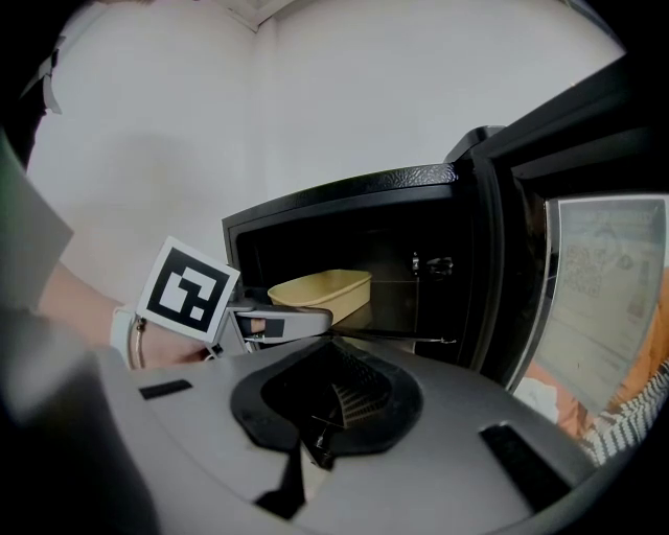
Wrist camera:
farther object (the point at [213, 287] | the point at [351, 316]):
The point at [351, 316].
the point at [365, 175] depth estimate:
0.146 metres.
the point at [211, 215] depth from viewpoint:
0.496 metres.
